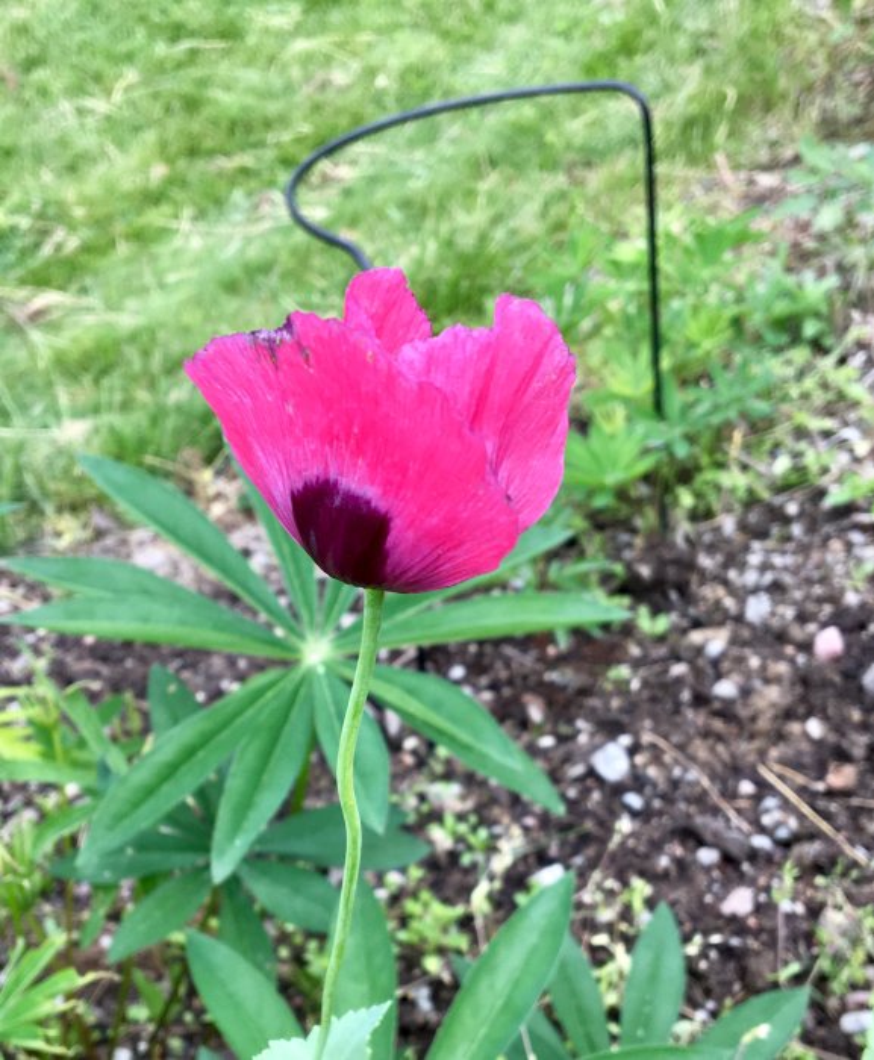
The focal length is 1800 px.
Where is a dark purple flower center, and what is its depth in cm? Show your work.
Pixel: (341, 532)
Edge pixels: (305, 483), (382, 585)
Size in pixels = sqrt((382 - 305)^2 + (585 - 483)^2) = 128 px
Real size ≈ 3.1 cm
Distance from the camera = focal length * real size / size in pixels = 1800 * 3.1 / 128 = 43.6 cm
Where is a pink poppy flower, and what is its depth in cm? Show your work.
Pixel: (396, 432)
Edge pixels: (208, 402), (562, 456)
Size in pixels = sqrt((562 - 208)^2 + (456 - 402)^2) = 358 px
Real size ≈ 8.7 cm
Distance from the camera = focal length * real size / size in pixels = 1800 * 8.7 / 358 = 43.7 cm
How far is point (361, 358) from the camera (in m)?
0.42
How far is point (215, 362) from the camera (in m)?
0.44
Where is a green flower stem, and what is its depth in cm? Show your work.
Pixel: (349, 803)
Edge pixels: (317, 1057), (371, 589)
Size in pixels = sqrt((371 - 317)^2 + (1057 - 589)^2) = 471 px
Real size ≈ 11.4 cm
Distance from the camera = focal length * real size / size in pixels = 1800 * 11.4 / 471 = 43.6 cm
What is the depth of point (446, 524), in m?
0.43
